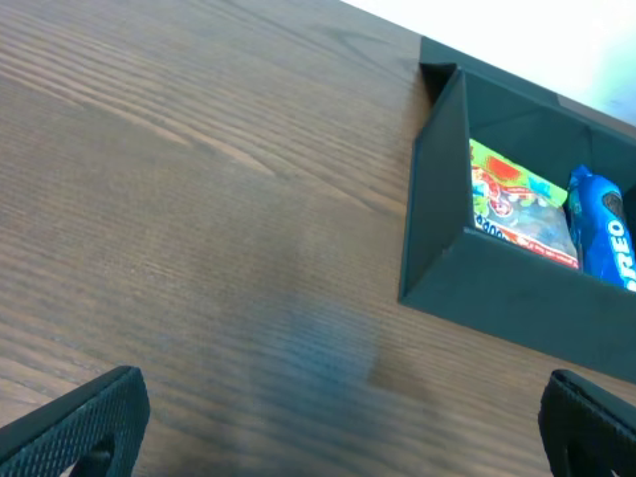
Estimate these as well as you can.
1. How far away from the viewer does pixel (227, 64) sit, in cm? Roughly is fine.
37 centimetres.
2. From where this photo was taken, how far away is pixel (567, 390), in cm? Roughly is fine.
8 centimetres.
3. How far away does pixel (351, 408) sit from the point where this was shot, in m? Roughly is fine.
0.22 metres.
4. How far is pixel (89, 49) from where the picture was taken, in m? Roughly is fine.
0.33 metres.
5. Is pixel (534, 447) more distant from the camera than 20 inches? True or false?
False.
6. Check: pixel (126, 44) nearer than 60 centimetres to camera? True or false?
True.
